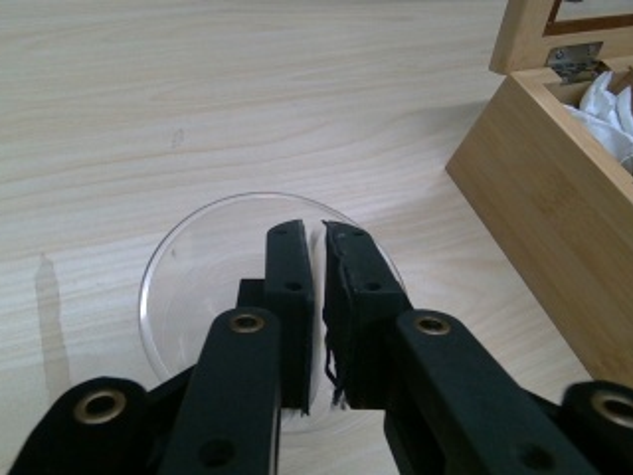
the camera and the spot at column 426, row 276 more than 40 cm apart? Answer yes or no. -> no
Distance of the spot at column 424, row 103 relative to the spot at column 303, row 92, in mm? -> 91 mm
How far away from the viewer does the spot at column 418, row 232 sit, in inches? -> 10.1 in
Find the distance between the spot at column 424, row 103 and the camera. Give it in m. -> 0.326 m
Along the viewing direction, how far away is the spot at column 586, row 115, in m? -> 0.220 m
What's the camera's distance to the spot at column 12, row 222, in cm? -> 20.8 cm
